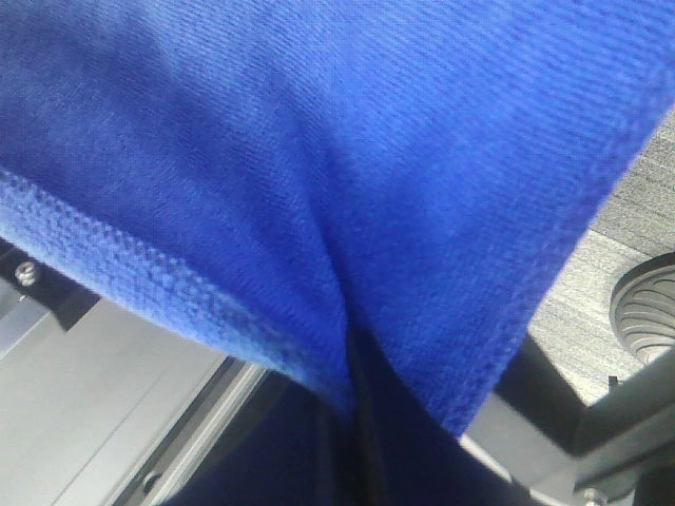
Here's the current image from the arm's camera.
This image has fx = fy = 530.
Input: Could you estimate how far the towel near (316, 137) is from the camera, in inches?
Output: 5.4
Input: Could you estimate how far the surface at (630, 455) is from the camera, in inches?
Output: 6.8
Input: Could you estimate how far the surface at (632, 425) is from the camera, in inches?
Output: 7.1
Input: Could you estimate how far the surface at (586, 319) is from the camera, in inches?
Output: 48.2
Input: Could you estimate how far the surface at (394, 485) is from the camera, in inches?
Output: 2.5
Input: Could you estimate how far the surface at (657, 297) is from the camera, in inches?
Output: 39.4
